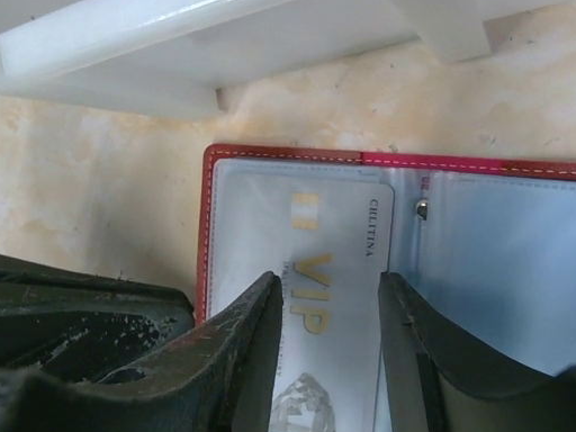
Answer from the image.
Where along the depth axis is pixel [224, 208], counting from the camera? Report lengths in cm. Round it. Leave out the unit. 17
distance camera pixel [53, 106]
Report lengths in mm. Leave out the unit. 215
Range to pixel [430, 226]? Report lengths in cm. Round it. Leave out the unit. 14
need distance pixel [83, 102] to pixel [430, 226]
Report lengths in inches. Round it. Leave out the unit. 4
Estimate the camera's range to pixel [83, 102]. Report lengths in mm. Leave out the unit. 136
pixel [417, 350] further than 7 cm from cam Yes.
